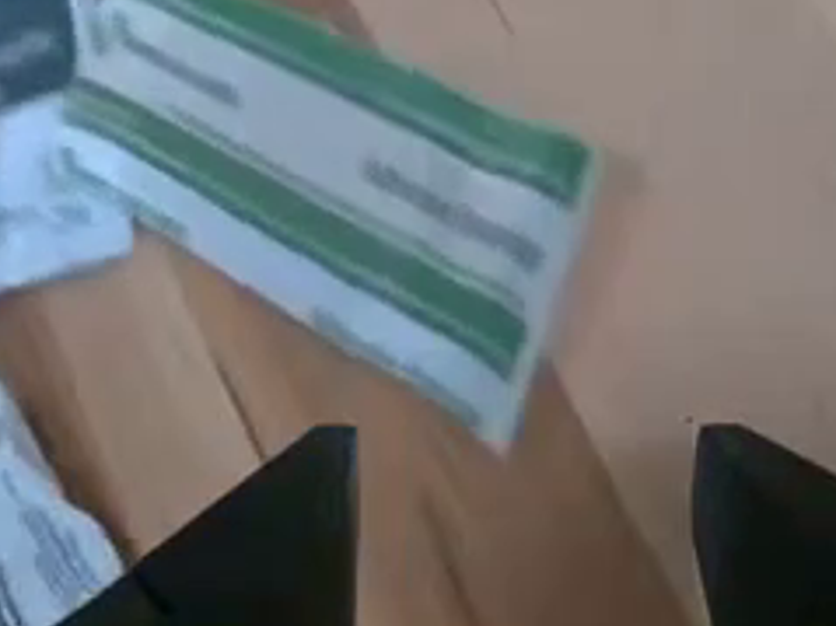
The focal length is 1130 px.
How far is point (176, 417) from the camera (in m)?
0.157
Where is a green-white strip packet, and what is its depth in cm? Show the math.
Position in the image: (379, 201)
Edge pixels: (268, 294), (376, 55)
Size in the image = √((376 - 268)² + (294 - 55)²) = 262 px
Actual size ≈ 3.4 cm
Distance from the camera = focal length · actual size / size in the image = 1130 · 3.4 / 262 = 14.7 cm
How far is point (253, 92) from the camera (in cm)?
14.8
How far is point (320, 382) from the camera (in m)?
0.143
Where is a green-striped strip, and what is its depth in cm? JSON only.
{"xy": [526, 152], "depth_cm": 12.7}
